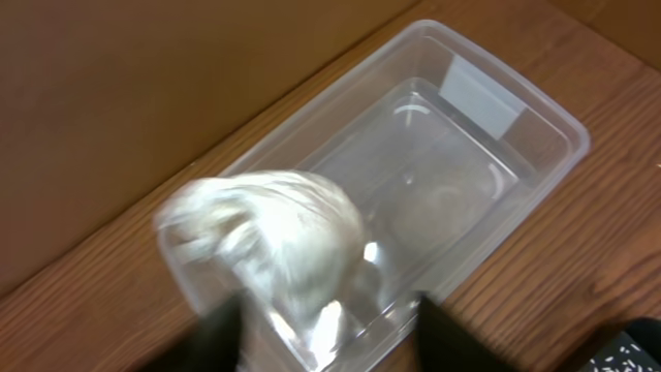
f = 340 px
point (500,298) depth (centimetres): 32.3
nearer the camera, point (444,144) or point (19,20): point (19,20)
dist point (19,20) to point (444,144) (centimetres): 36.9
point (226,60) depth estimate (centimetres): 32.9
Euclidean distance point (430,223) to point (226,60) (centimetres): 26.4
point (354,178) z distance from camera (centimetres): 37.6
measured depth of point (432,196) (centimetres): 36.1
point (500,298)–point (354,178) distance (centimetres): 18.8
